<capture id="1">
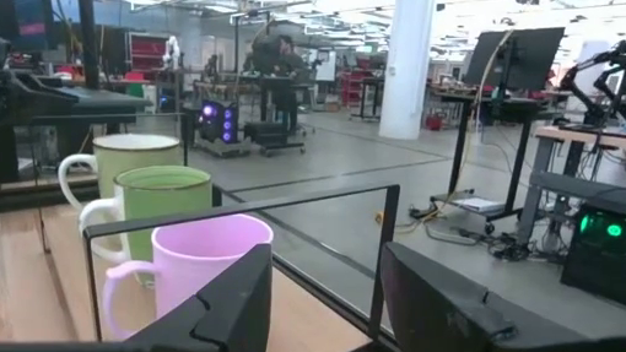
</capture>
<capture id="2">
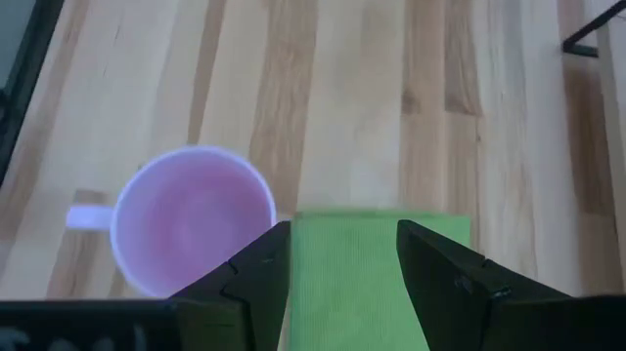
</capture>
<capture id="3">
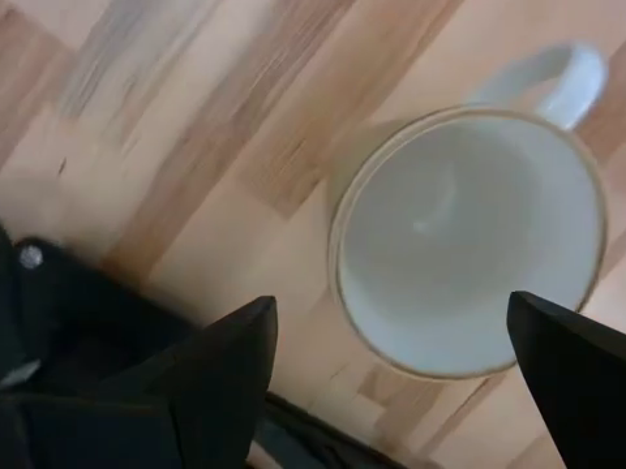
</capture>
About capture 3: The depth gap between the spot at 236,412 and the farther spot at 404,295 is 0.2 metres.
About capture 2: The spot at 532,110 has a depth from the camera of 0.3 metres.
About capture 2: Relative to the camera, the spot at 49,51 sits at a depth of 0.3 metres.
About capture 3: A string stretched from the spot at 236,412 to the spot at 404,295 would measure 0.2 metres.
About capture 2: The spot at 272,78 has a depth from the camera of 0.3 metres.
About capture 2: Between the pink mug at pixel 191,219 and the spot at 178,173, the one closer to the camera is the spot at 178,173.
